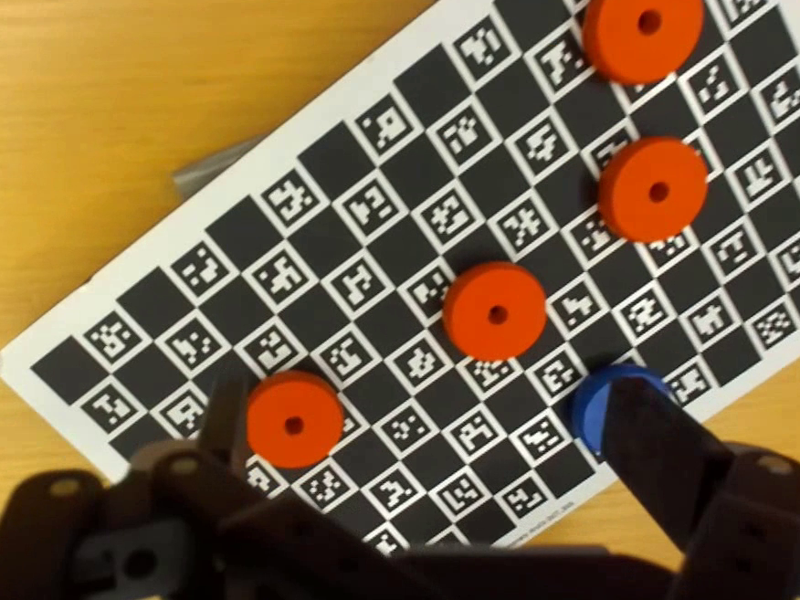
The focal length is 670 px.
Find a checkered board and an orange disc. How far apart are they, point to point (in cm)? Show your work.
Checkered board: pixel (423, 177), depth ≈ 23.1 cm
Orange disc: pixel (647, 11), depth ≈ 21.4 cm
Gap in the image plane ≈ 8.5 cm
Depth gap = 23.1 − 21.4 = 1.7 cm
Straight-line distance = √(gap in the image plane² + depth gap²) = √(8.5² + 1.7²) = 8.7 cm
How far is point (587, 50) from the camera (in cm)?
21.9
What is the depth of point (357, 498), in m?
0.270
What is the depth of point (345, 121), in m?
0.223
